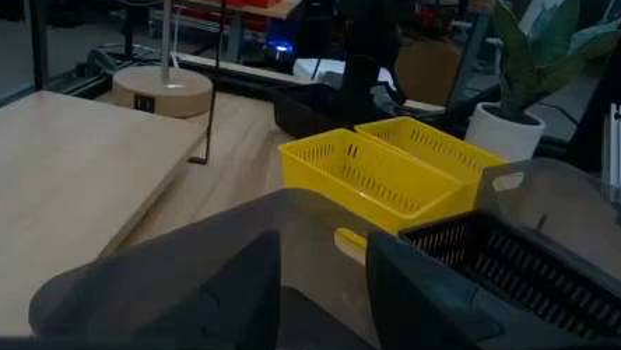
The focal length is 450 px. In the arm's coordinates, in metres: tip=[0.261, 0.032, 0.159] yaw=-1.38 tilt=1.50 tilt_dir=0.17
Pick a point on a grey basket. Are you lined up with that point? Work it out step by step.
Grey basket: pixel (322, 221)
Spot straight below the gripper: below the image
Gap right in the image ≈ 0.034 m
Gap up in the image ≈ 0.223 m
Image right, in the arm's axes = (cos(yaw), sin(yaw)) = (cos(-1.38), sin(-1.38)) = (0.190, -0.982)
Image up, in the arm's axes = (-sin(yaw), cos(yaw)) = (0.982, 0.190)
Move = gap right * image right + gap up * image up = 0.034 * (0.190, -0.982) + 0.223 * (0.982, 0.190) = (0.225, 0.009) m
New position = tip + move = (0.261, 0.032) + (0.225, 0.009) = (0.486, 0.041) m
Length of the move = sqrt(0.225^2 + 0.009^2) = 0.225 m
Lined up (within 0.02 m)? 0.225 >= 0.02, so no
